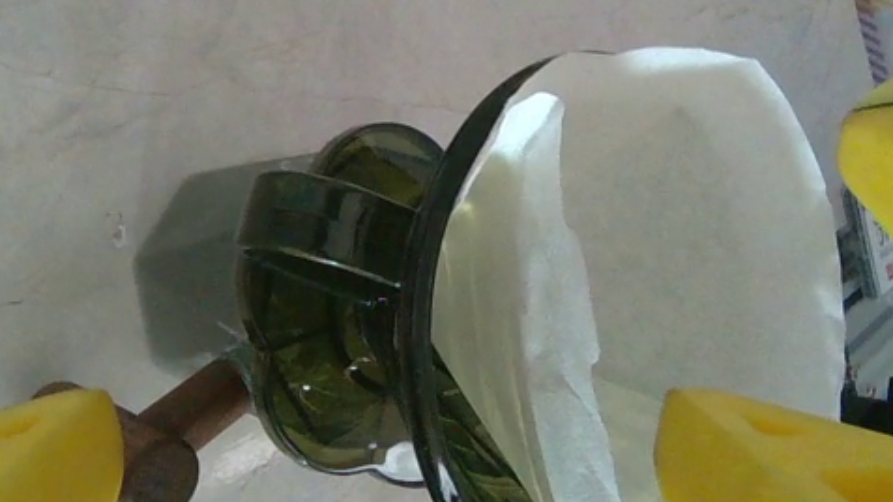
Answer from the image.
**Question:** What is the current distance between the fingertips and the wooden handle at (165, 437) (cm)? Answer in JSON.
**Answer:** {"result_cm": 9.8}

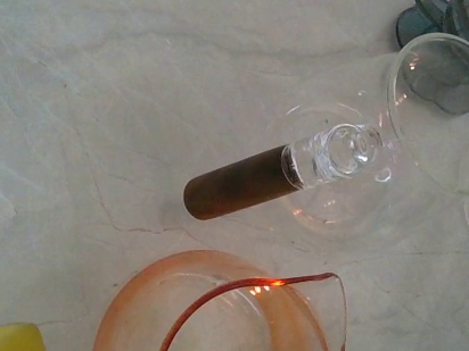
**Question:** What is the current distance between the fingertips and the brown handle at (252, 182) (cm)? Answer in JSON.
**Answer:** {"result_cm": 10.3}

